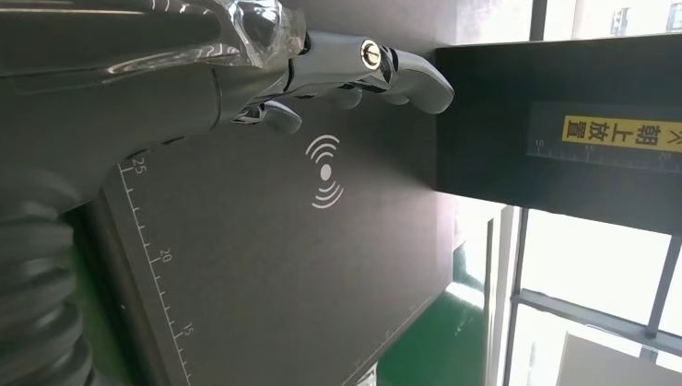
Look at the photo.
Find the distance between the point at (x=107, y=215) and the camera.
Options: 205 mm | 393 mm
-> 205 mm
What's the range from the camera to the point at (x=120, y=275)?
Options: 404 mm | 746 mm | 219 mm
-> 219 mm
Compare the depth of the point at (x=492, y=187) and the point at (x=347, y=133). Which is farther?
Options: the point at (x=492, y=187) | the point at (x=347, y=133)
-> the point at (x=492, y=187)
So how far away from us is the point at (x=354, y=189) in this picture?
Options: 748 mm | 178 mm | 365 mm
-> 365 mm
